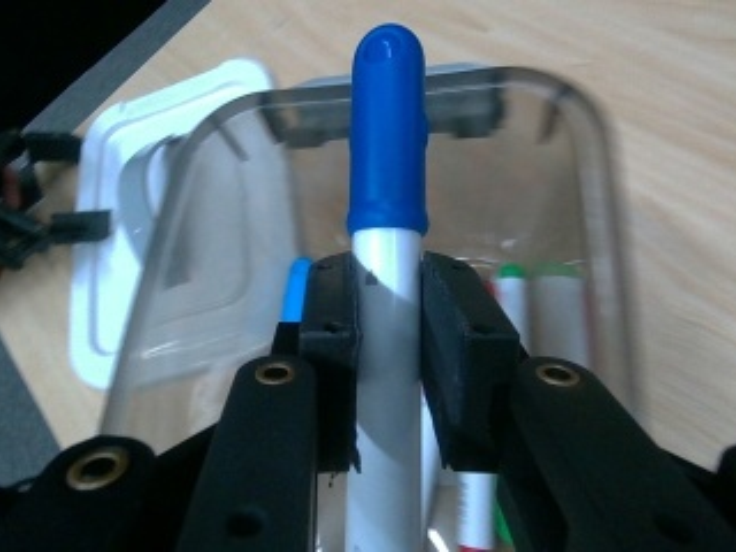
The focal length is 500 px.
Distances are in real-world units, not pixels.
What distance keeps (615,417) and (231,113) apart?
18.5cm

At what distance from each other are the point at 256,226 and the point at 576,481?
11.51 inches

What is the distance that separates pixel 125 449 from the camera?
59 mm

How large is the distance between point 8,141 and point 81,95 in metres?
0.88

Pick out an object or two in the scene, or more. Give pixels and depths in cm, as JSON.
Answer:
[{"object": "box", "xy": [606, 208], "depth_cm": 15.5}, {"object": "blue-capped marker", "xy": [385, 148], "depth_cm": 10.3}]

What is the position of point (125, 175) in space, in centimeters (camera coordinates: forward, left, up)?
(32.3, 16.2, 6.7)

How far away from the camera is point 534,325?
272 mm

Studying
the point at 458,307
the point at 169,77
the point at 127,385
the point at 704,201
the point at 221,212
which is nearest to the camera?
the point at 458,307

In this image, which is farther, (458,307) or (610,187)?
(610,187)

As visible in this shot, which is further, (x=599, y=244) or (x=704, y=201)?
(x=704, y=201)

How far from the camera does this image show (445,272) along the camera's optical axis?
0.10 metres

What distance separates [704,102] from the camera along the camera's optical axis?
298 mm

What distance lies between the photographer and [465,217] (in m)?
0.30

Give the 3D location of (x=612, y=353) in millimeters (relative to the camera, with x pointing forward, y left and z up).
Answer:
(141, -67, -21)

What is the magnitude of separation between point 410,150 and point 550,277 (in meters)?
0.20

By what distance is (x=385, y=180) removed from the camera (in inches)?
3.99

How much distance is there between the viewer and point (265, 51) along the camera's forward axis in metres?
0.40

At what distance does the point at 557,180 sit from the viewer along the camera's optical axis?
199mm
